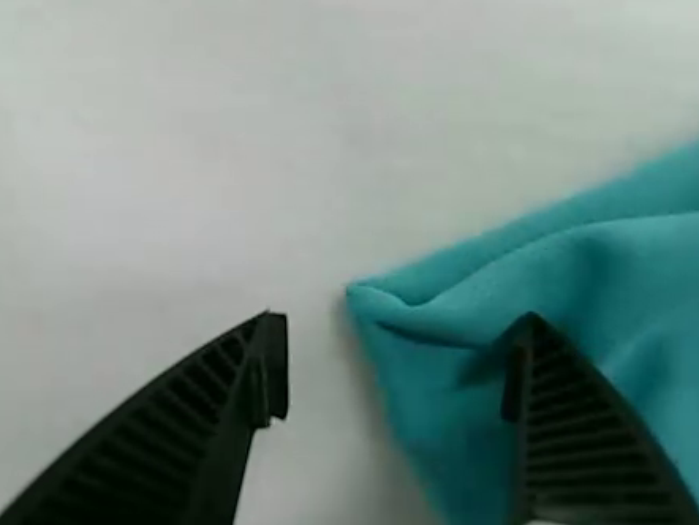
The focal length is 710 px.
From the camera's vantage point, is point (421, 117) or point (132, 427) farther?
point (421, 117)

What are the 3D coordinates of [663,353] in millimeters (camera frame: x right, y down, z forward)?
(57, 17, 134)

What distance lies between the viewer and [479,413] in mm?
136

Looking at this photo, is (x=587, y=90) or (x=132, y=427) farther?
(x=587, y=90)

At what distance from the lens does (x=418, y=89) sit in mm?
131

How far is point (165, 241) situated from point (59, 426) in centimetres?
4.4

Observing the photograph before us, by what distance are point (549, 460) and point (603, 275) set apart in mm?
44

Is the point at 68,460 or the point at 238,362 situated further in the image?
the point at 238,362

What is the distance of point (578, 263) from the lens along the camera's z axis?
0.127m

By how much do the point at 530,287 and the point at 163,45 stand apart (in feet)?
0.261

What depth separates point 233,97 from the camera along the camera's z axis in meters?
0.130

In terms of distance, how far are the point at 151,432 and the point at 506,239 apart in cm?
7.2

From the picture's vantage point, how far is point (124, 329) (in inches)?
5.47

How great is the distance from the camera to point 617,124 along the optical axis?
132mm

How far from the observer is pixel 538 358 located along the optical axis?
4.58 inches

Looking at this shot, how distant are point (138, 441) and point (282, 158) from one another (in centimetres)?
5.9

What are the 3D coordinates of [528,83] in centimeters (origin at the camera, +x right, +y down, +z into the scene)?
(3.3, -3.3, 13.1)

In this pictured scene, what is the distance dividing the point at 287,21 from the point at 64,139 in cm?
4.7

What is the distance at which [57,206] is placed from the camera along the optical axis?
13.4 cm

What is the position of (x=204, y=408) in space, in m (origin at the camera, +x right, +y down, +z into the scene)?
(-0.021, 0.021, 0.105)

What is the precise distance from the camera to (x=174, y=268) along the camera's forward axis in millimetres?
137
